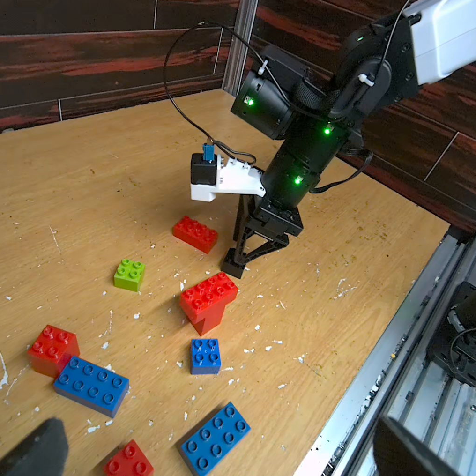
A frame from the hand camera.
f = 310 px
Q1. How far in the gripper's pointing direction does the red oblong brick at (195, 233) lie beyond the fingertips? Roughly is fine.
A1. 15 inches

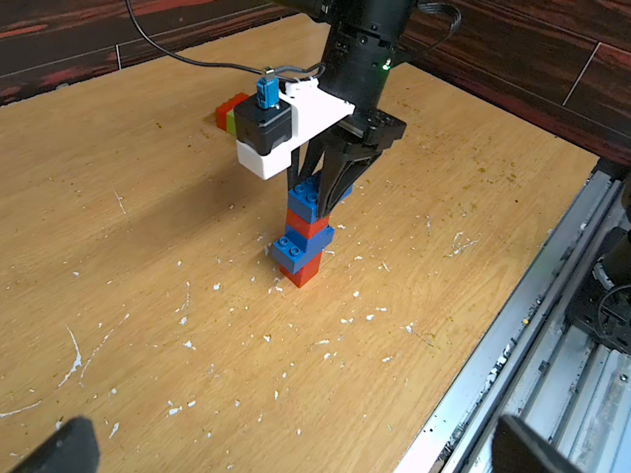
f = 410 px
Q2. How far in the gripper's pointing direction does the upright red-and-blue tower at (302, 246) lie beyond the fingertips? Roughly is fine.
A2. 11 inches

